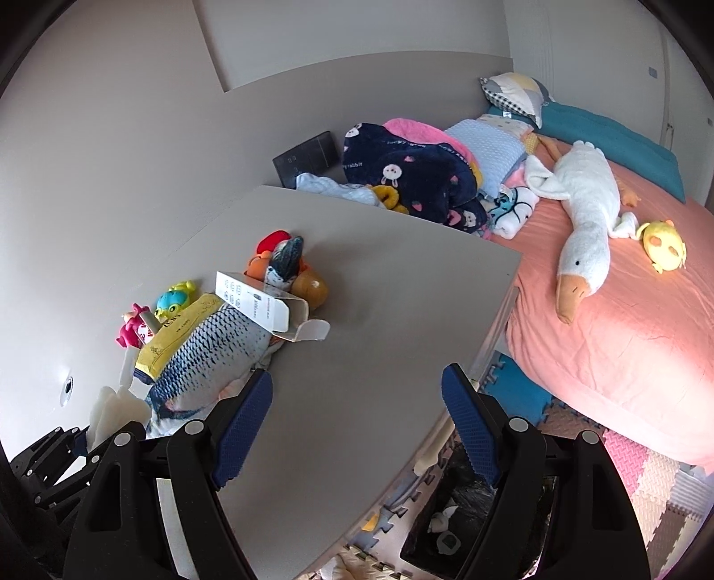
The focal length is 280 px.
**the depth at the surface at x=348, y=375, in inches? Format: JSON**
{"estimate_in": 8.3}

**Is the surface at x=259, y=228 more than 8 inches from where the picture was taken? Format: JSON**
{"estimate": true}

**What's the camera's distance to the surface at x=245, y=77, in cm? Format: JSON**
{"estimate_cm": 35.9}

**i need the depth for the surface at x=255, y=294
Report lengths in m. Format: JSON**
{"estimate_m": 0.196}

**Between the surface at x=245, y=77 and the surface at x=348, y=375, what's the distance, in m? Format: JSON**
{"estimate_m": 0.544}

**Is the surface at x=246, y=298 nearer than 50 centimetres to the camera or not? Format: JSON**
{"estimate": true}

